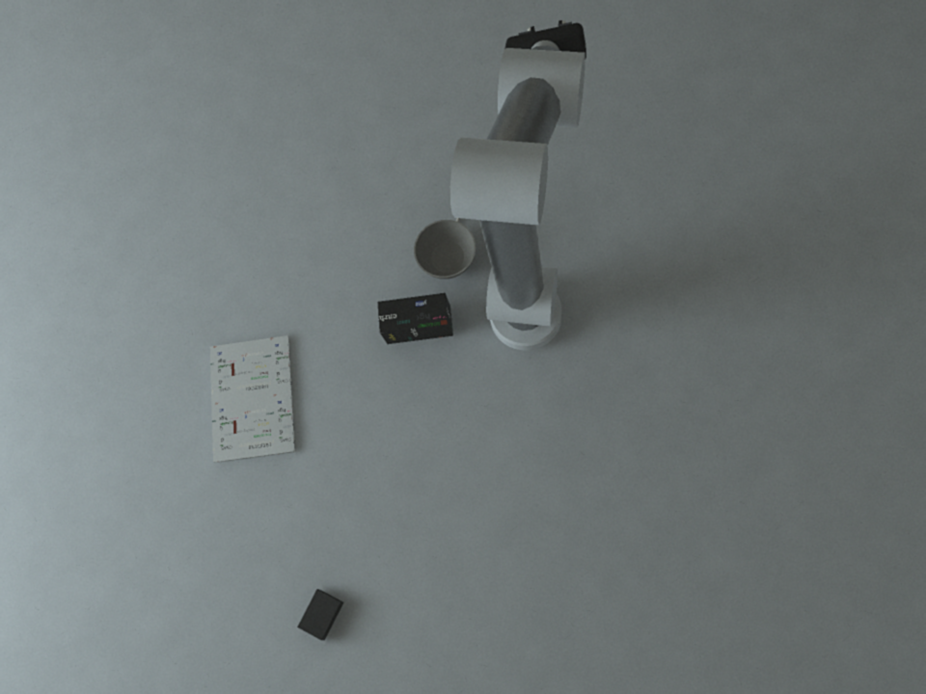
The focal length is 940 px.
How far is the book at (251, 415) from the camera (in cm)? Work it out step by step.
True size ≈ 22.5 cm
Opposite edges: (248, 341), (254, 457)
Size in the image = √((254 − 248)² + (457 − 341)²) = 116 px
Depth = focal length × true size / size in the image = 940 × 22.5 / 116 = 182.3 cm
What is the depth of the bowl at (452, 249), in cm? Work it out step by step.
True size ≈ 11.6 cm
Opposite edges: (414, 249), (475, 249)
Size in the image = 475 − 414 = 61 px
Depth = focal length × true size / size in the image = 940 × 11.6 / 61 = 178.8 cm
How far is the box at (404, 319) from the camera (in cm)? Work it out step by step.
True size ≈ 13.3 cm
Opposite edges: (379, 323), (451, 314)
Size in the image = √((451 − 379)² + (323 − 314)²) = 73 px
Depth = focal length × true size / size in the image = 940 × 13.3 / 73 = 171.3 cm
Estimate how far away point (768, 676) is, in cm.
153.9
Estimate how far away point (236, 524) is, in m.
1.718
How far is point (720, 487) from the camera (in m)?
1.635
